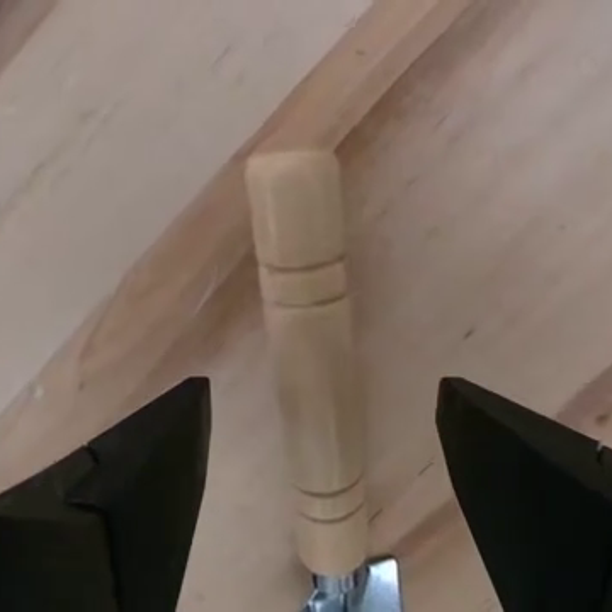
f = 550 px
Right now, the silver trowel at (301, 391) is 0.6 cm from the gripper tips.
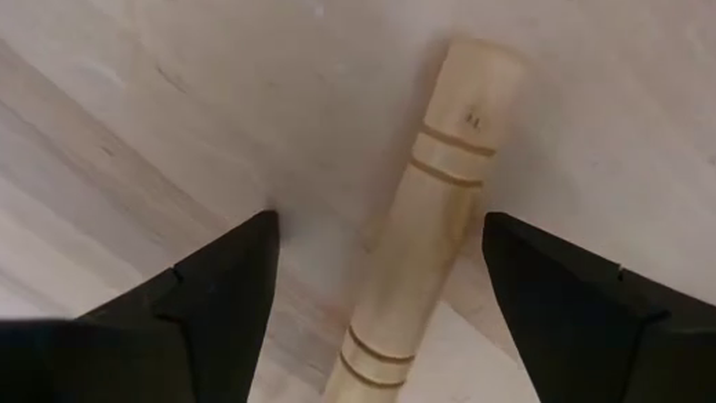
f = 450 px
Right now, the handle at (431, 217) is 1.9 cm from the gripper tips.
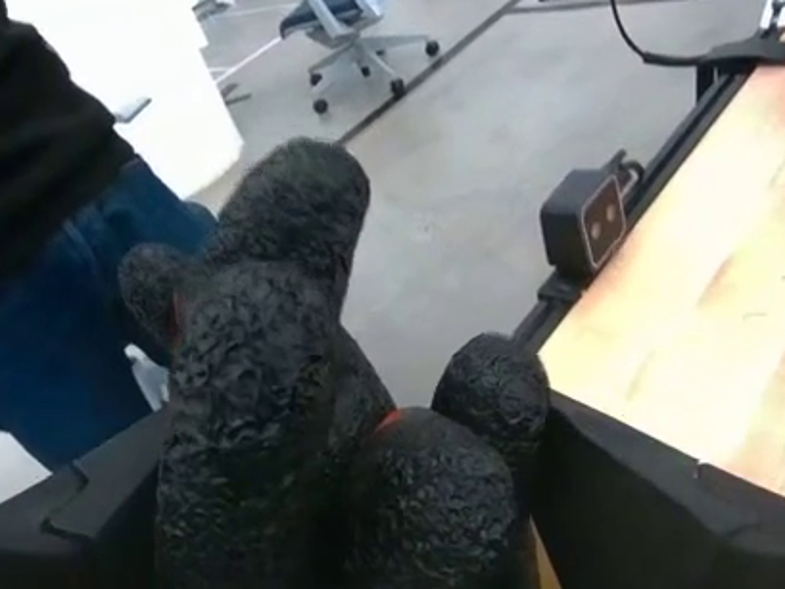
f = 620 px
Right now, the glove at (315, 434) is 4.3 cm from the gripper tips.
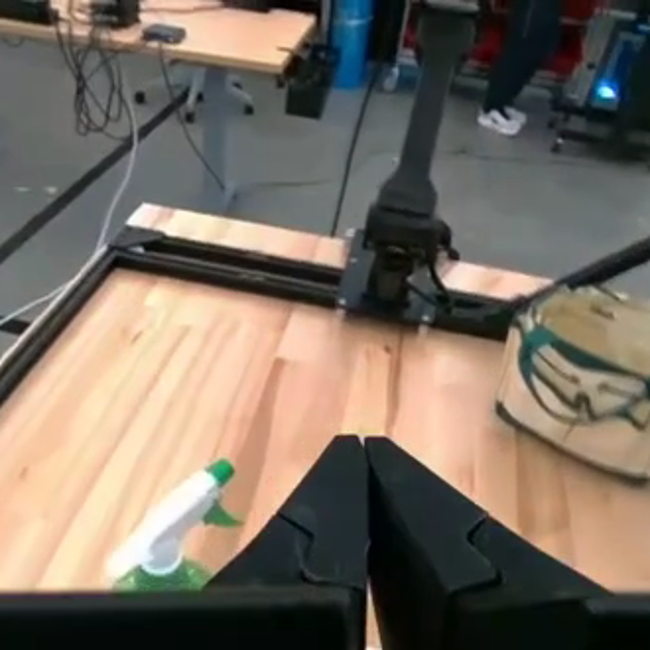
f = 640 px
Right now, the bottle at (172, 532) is 30.5 cm from the gripper tips.
